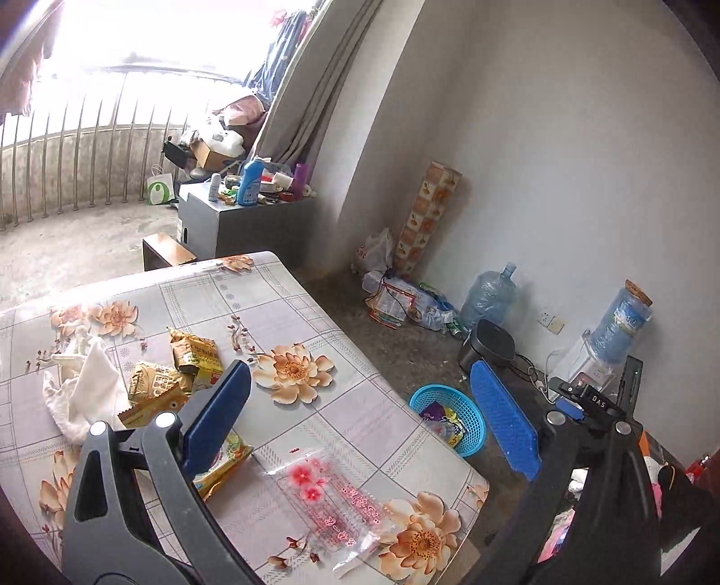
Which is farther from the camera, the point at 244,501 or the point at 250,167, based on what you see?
the point at 250,167

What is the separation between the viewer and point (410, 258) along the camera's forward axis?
1.711 metres

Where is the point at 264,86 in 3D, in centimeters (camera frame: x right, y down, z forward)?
(-65.5, -133.5, 140.1)

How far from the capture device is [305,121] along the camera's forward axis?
1284 mm

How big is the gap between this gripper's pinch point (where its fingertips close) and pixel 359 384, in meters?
0.260

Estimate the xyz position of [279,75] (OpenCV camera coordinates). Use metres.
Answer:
(-0.547, -1.388, 1.371)

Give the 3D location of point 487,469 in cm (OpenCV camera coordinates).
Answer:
(46.0, 67.6, 77.9)

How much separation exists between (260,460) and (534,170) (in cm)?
174.3

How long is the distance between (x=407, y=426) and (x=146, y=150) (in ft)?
7.769

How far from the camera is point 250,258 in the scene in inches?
20.47

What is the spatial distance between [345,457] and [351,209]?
1309mm

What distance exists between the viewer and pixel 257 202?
1034 millimetres

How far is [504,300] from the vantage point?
1.355 metres

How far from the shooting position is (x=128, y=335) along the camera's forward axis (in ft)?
0.878

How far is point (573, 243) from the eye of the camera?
1.235 m

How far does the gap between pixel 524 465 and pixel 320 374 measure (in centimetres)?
32.1

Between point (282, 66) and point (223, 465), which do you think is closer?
point (223, 465)

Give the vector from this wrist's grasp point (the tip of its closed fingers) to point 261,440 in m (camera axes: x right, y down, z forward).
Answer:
(-0.107, 0.129, 0.116)

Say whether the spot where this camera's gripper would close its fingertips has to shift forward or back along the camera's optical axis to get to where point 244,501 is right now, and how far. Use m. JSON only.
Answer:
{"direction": "forward", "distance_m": 0.050}

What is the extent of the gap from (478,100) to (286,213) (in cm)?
137.0

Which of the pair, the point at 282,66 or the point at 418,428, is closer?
the point at 418,428

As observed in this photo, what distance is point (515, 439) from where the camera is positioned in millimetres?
71

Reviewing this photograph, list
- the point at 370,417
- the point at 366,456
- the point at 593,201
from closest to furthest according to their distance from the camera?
the point at 366,456 → the point at 370,417 → the point at 593,201

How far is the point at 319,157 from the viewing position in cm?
139.4

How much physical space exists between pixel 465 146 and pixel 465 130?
0.108 metres

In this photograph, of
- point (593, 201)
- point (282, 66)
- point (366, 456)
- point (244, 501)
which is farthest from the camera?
point (282, 66)

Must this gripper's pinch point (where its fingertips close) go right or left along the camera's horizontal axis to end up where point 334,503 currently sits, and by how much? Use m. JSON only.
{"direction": "left", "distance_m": 0.028}
